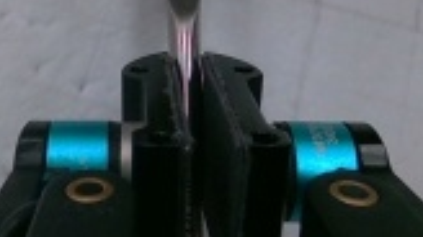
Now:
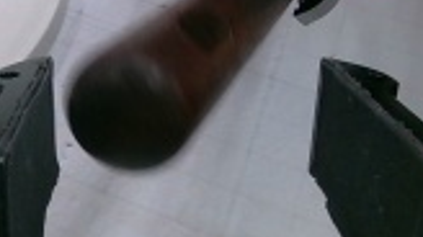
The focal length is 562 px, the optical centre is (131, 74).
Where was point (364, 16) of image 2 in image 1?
out of view
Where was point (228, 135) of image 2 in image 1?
hidden
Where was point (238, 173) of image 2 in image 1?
hidden
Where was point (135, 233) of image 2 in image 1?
out of view
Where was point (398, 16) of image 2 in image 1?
out of view
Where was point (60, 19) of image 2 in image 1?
out of view
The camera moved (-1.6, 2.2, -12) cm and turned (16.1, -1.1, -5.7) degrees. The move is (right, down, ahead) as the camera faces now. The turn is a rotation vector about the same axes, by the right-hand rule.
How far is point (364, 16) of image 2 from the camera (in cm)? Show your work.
Same point in image 1: out of view, so can't triangulate
Depth by eye ≈ 27.4 cm
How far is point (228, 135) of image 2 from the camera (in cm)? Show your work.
Same point in image 1: hidden, so can't triangulate
Depth by eye ≈ 23.5 cm
